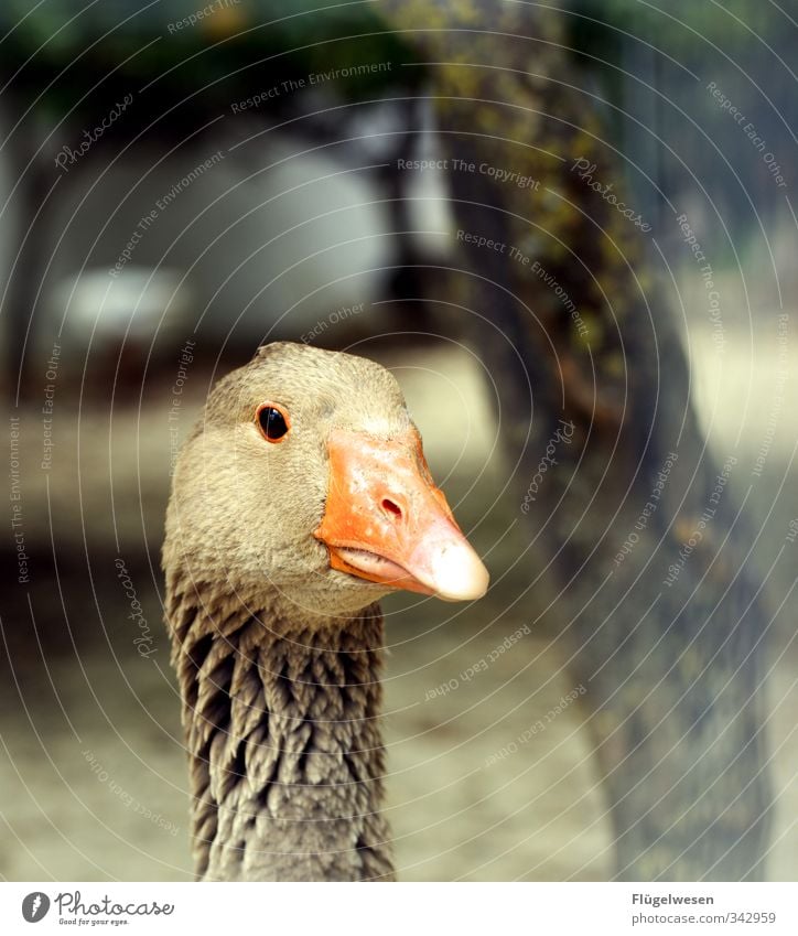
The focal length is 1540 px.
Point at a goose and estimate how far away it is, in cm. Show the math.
Location: (295, 606)
Edge pixels: (278, 880), (317, 351)
Size in pixels = sqrt((317 - 278)**2 + (880 - 351)**2) = 530 px
Real size ~ 22.0 cm
Depth = focal length * real size / size in pixels = 1540 * 22.0 / 530 = 63.9 cm
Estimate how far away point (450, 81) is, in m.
0.725
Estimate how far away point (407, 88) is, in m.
0.733
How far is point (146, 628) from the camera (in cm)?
83.7
